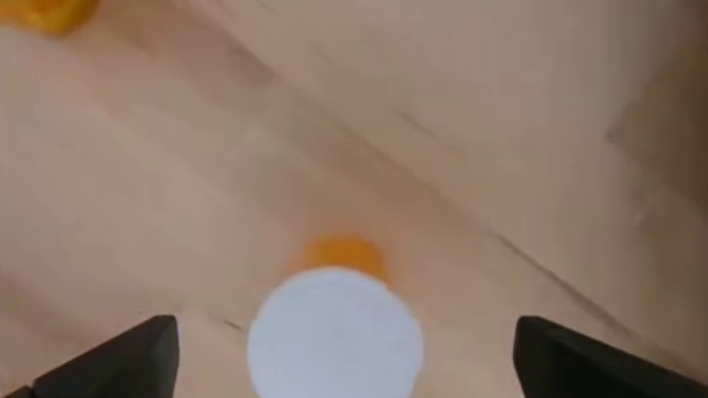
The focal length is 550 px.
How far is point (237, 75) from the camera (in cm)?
19.2
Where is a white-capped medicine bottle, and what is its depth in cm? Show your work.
Position in the image: (336, 349)
Edges: (273, 290), (409, 395)
Apparent size = √((409 − 273)² + (395 − 290)²) = 172 px
Actual size ≈ 4.4 cm
Depth = focal length × actual size / apparent size = 550 × 4.4 / 172 = 14.1 cm
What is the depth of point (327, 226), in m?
0.200
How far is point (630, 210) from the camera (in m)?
0.188
